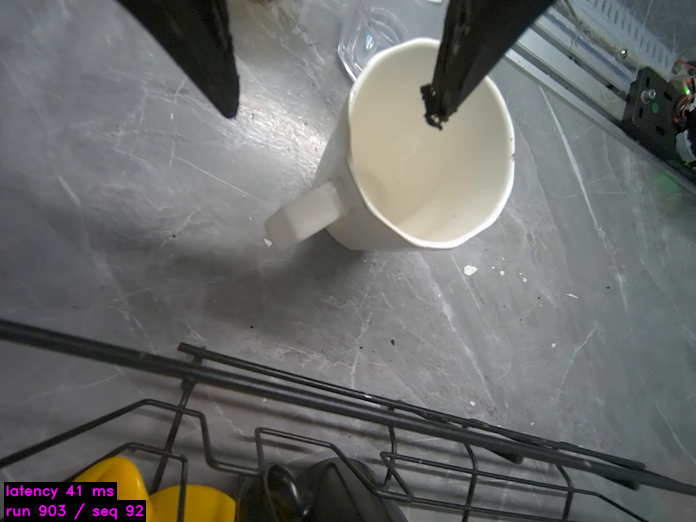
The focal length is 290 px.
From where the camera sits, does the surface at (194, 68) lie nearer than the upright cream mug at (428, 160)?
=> yes
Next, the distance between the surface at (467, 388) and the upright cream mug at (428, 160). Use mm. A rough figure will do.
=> roughly 188 mm
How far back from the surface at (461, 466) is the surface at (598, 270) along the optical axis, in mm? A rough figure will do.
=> roughly 63 mm
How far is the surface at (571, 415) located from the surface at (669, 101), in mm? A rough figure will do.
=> roughly 337 mm
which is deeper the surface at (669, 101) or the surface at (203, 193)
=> the surface at (669, 101)
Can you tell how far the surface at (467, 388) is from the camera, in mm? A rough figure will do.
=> roughly 258 mm
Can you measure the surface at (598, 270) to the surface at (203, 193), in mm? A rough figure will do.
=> roughly 384 mm
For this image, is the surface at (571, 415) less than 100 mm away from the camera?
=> no
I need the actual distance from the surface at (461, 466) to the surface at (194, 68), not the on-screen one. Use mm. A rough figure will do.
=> roughly 309 mm
